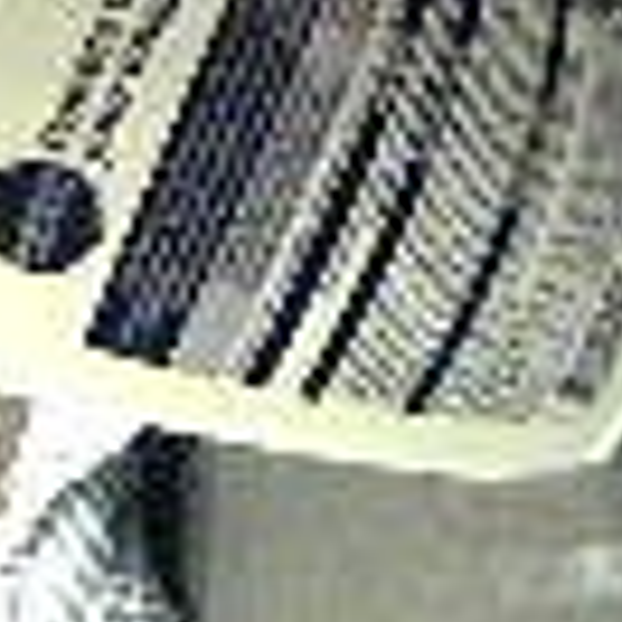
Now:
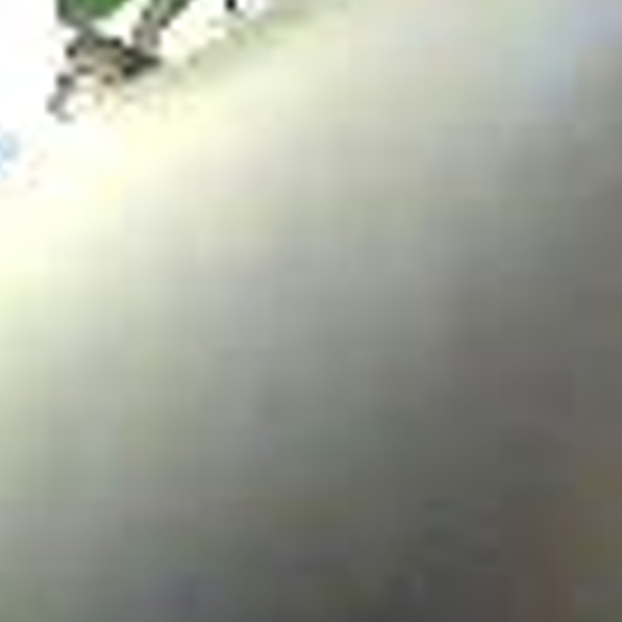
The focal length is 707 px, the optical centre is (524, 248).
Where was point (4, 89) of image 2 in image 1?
out of view
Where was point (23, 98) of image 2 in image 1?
out of view
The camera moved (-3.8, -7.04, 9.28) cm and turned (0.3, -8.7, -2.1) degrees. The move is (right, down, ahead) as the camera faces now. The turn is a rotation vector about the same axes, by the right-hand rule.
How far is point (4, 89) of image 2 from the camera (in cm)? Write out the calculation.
Same point in image 1: out of view, so can't triangulate
Estimated depth ≈ 82.1 cm
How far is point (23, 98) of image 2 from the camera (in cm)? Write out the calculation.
Same point in image 1: out of view, so can't triangulate
Estimated depth ≈ 84.1 cm
